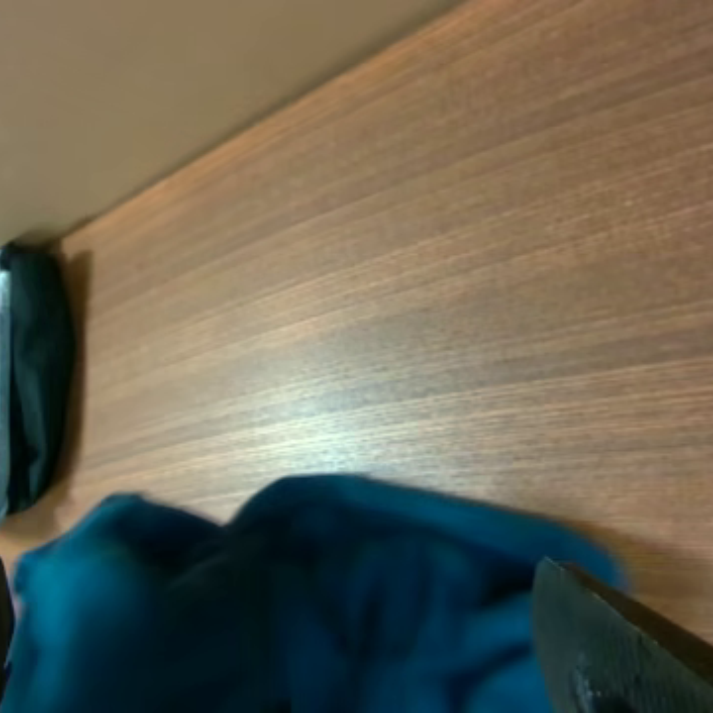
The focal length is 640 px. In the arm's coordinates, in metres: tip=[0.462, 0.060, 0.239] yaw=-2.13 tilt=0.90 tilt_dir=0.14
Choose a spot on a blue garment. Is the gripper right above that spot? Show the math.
Blue garment: at (333, 605)
Where the gripper would land: (643, 529)
Offset right in the image ≈ -0.139 m
Offset up in the image ≈ -0.041 m
Image right, in the arm's axes = (cos(yaw), sin(yaw)) = (cos(-2.13), sin(-2.13)) = (-0.531, -0.848)
Image up, in the arm's axes = (-sin(yaw), cos(yaw)) = (0.848, -0.531)
Move = offset right × image right + offset up × image up = -0.139 × (-0.531, -0.848) + (-0.041) × (0.848, -0.531) = (0.039, 0.140) m
Target = tip + move = (0.462, 0.060) + (0.039, 0.140) = (0.501, 0.200) m
Distance to move = √(0.039² + 0.140²) = 0.145 m
Lined up (within 0.02 m)? 0.145 ≥ 0.02, so no
